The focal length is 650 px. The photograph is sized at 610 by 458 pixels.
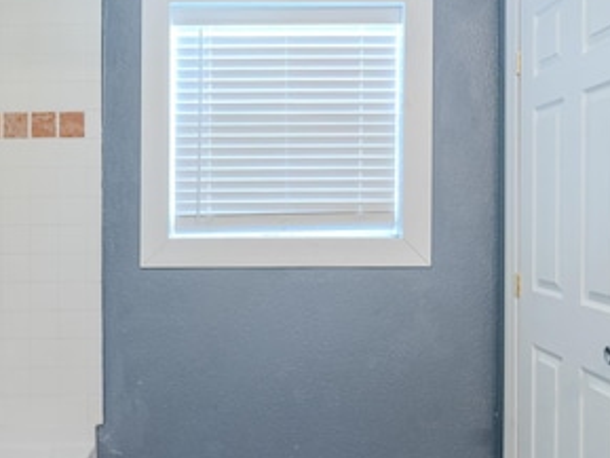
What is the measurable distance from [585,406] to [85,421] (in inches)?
66.4

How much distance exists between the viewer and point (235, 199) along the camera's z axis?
8.06ft

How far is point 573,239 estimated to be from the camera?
6.28 ft

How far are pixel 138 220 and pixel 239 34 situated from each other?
2.64ft

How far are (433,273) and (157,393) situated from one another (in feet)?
3.72

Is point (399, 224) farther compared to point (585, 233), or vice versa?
point (399, 224)

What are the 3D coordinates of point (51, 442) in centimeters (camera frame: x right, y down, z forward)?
(-94, 79, 234)

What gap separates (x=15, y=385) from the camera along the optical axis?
7.71ft

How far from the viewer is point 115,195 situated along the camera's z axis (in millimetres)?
2384

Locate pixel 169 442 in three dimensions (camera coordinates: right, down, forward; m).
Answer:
(-0.52, 0.80, 2.42)

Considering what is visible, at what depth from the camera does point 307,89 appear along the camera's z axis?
246 cm

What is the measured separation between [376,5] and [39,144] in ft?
4.50

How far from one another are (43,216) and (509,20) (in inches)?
72.0

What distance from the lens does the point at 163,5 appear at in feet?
7.77

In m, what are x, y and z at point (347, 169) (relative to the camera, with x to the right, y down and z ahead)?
(0.15, -0.23, 2.49)

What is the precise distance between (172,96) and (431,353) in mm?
1377

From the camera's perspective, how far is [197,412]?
2.43m

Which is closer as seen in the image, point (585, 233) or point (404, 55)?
point (585, 233)

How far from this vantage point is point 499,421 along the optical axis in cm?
249

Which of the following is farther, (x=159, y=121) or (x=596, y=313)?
(x=159, y=121)

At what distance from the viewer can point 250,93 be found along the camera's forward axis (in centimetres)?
244
